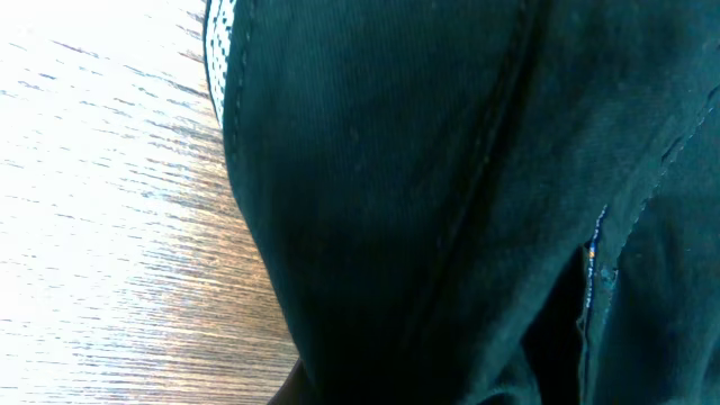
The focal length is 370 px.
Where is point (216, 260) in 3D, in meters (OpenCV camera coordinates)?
(-0.032, 0.013, 0.080)

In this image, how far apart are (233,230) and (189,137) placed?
21mm

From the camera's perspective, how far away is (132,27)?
0.06m

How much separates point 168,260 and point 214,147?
2.7cm

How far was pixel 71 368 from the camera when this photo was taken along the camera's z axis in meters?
0.08

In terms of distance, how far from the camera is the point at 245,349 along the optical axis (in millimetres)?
92

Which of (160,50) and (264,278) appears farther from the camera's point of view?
(264,278)

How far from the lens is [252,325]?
9.0 cm

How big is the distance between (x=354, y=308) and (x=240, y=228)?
0.03 metres

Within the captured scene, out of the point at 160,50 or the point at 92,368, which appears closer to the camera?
the point at 160,50

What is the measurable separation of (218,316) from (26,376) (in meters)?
0.04

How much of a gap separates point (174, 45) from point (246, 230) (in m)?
0.04

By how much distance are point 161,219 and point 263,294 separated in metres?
0.03

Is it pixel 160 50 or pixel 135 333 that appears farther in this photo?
pixel 135 333

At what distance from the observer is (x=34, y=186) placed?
6.6 cm

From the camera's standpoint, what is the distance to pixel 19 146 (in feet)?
0.21

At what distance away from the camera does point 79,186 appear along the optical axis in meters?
0.07

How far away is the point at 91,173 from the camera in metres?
0.07

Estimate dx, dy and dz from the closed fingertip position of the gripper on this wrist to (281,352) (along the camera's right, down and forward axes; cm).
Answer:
(-2.0, 0.6, 0.0)

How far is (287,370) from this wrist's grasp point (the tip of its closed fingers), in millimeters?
23

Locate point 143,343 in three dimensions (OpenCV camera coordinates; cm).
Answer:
(-5.1, 3.3, 8.4)

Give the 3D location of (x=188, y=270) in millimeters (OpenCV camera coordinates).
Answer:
(-38, 15, 80)

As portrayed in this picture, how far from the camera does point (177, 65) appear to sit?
2.52 inches
